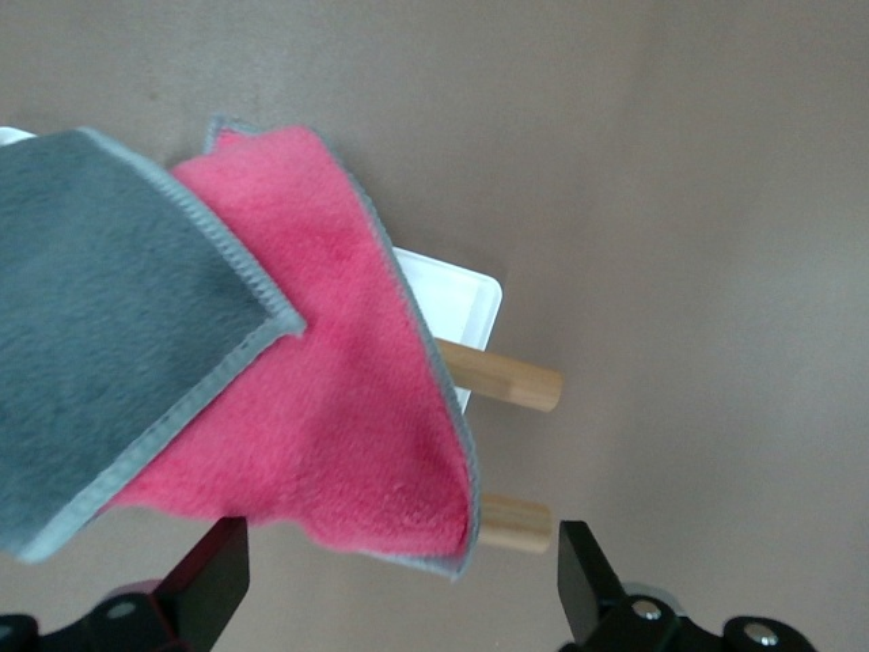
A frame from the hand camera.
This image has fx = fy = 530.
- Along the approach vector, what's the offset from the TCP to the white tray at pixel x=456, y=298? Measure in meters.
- 0.116 m
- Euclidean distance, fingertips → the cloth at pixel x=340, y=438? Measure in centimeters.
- 4.0 cm
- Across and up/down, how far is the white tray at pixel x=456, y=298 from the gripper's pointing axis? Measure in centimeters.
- Right 2.0 cm, then up 7.0 cm
